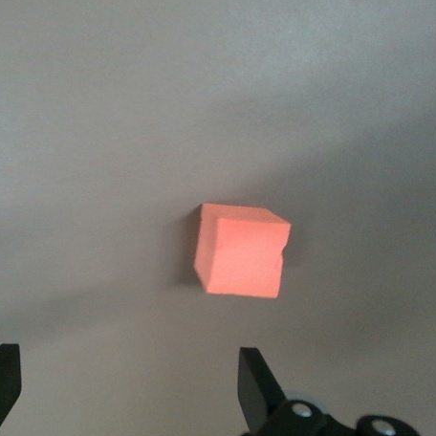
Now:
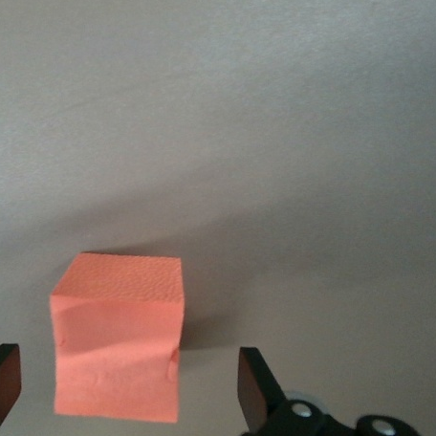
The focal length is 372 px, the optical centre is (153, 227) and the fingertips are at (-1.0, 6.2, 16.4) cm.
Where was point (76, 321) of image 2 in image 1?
[229, 233]
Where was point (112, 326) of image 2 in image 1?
[249, 237]
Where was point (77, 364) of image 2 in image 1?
[226, 260]
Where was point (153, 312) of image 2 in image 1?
[273, 229]
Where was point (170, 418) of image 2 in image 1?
[273, 295]
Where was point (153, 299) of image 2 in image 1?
[273, 222]
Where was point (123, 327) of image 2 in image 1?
[255, 237]
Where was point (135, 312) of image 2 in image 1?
[263, 229]
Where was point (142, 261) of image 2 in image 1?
[246, 207]
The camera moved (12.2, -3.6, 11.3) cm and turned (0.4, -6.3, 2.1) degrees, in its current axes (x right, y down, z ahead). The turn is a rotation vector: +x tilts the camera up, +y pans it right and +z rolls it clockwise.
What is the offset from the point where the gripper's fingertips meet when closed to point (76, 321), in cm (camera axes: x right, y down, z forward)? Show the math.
Match in image 1: (229, 233)
Lens distortion: small
Corrected for the turn = (229, 233) rotated by (-0.4, 6.3, -2.1) degrees = (273, 232)
Parallax in x = 273 - 76 = 197 px
Pixels from centre = 273 - 153 = 120 px
Depth = (focal length * move right - pixels from centre * move ahead) / parallax = (372 * 12.2 - 120 * 11.3) / 197 = (4538.4 - 1356) / 197 = 3182.4 / 197 = 16.2 cm
Right of the camera = (x - centre x) * depth / focal length = (76 - 153) * 16.2 / 372 = -3.4 cm
Down from the camera = (y - centre y) * depth / focal length = (321 - 227) * 16.2 / 372 = 4.1 cm
From the fingertips = (right, down, depth) - fingertips = (-3.4, 4.1, 16.2) - (-1.0, 6.2, 16.4) = (-2.4, -2.1, -0.2) cm
Is that point where the fingertips would close? no
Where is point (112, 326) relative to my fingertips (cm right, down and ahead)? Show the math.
Match in image 1: (249, 237)
Lens distortion: small
Corrected for the turn = (249, 237) rotated by (-0.4, 6.3, -2.1) degrees = (294, 236)
Parallax in x = 294 - 112 = 182 px
Pixels from centre = 294 - 153 = 141 px
Depth = (focal length * move right - pixels from centre * move ahead) / parallax = (372 * 12.2 - 141 * 11.3) / 182 = (4538.4 - 1593.3) / 182 = 2945.1 / 182 = 16.2 cm
Right of the camera = (x - centre x) * depth / focal length = (112 - 153) * 16.2 / 372 = -1.8 cm
Down from the camera = (y - centre y) * depth / focal length = (326 - 227) * 16.2 / 372 = 4.3 cm
From the fingertips = (right, down, depth) - fingertips = (-1.8, 4.3, 16.2) - (-1.0, 6.2, 16.4) = (-0.8, -1.9, -0.2) cm
Is that point where the fingertips would close? no
